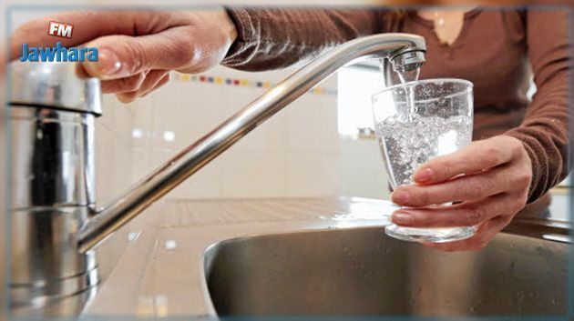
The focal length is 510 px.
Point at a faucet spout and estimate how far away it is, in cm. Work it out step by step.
Position in the image: (246, 124)
Edges: (79, 235), (418, 36)
Apparent span = √((418 − 79)² + (235 − 36)²) = 393 px
Physical span ≈ 21.0 cm
Depth = focal length × physical span ÷ apparent span = 510 × 21.0 ÷ 393 = 27.3 cm
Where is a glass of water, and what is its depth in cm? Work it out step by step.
Position in the image: (422, 137)
Edges: (420, 241), (424, 81)
Apparent span = √((424 − 420)² + (241 − 81)²) = 160 px
Physical span ≈ 10.6 cm
Depth = focal length × physical span ÷ apparent span = 510 × 10.6 ÷ 160 = 33.8 cm
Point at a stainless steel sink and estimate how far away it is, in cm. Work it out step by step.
Position in the image: (384, 275)
Edges: (207, 275), (565, 277)
Apparent span = √((565 − 207)² + (277 − 275)²) = 358 px
Physical span ≈ 30.2 cm
Depth = focal length × physical span ÷ apparent span = 510 × 30.2 ÷ 358 = 43.0 cm
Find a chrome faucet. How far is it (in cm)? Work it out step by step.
Position in the image: (68, 161)
Edges: (14, 212), (422, 37)
Apparent span = √((422 − 14)² + (212 − 37)²) = 444 px
Physical span ≈ 21.8 cm
Depth = focal length × physical span ÷ apparent span = 510 × 21.8 ÷ 444 = 25.0 cm
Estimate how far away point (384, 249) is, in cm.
45.0
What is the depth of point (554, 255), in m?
0.399
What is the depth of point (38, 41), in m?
0.242
